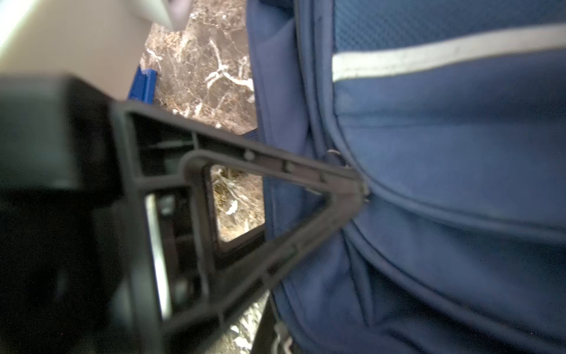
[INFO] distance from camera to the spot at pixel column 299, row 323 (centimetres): 7.2
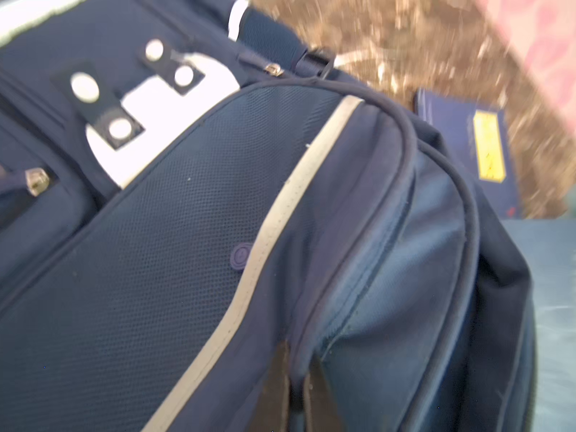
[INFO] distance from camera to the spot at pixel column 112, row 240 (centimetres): 11.8
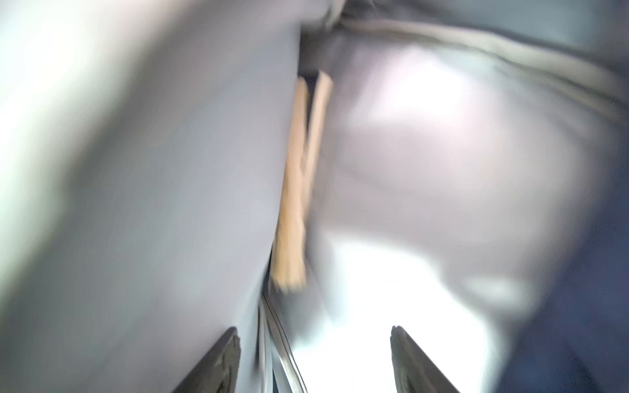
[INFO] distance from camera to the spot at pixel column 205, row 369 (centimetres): 6.7
